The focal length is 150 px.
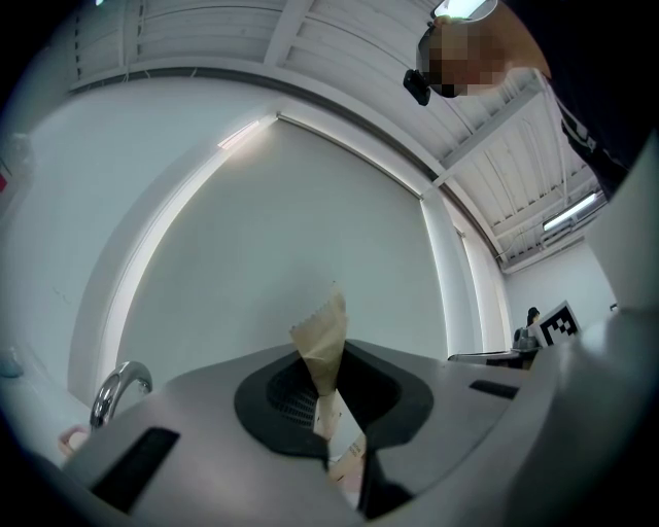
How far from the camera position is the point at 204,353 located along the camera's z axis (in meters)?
0.313

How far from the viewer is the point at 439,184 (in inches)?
55.95

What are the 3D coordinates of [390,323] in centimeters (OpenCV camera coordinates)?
(27.7, 27.3, 65.3)

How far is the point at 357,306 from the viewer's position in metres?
0.605

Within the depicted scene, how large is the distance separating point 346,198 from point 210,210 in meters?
0.680

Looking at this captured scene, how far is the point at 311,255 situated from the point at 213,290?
0.355 metres

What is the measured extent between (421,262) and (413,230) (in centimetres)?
28.8

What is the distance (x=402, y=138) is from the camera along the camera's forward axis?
1.104 metres

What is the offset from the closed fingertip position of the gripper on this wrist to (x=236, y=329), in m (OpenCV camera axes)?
(-0.269, 0.133, 0.271)

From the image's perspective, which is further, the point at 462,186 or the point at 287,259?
the point at 462,186

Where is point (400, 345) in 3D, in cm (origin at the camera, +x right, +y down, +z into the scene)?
(32.4, 37.6, 63.3)

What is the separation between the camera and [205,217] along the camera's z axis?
1.471 ft

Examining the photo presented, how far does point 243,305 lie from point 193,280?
16.9 centimetres

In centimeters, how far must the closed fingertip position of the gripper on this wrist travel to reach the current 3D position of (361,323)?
52.1

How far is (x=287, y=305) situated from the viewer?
0.480m

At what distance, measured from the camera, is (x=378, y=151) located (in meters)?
1.154

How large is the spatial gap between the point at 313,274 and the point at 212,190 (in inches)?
20.45

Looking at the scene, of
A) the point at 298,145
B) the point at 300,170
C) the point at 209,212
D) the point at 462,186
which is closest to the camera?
the point at 209,212

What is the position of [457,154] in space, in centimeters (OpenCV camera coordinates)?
(134.6, -114.4, 116.1)

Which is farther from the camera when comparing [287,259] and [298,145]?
[298,145]

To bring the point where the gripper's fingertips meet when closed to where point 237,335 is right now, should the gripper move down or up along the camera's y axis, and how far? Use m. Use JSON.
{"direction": "down", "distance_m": 0.147}

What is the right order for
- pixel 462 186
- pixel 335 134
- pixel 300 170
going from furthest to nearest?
pixel 462 186 → pixel 335 134 → pixel 300 170

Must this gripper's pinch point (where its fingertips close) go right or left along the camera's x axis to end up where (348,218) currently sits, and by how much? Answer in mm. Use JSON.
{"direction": "right", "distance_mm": 91}

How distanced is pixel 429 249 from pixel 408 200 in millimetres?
525

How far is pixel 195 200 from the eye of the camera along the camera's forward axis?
44.7 cm

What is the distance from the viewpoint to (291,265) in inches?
21.38

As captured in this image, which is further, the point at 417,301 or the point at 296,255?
the point at 417,301
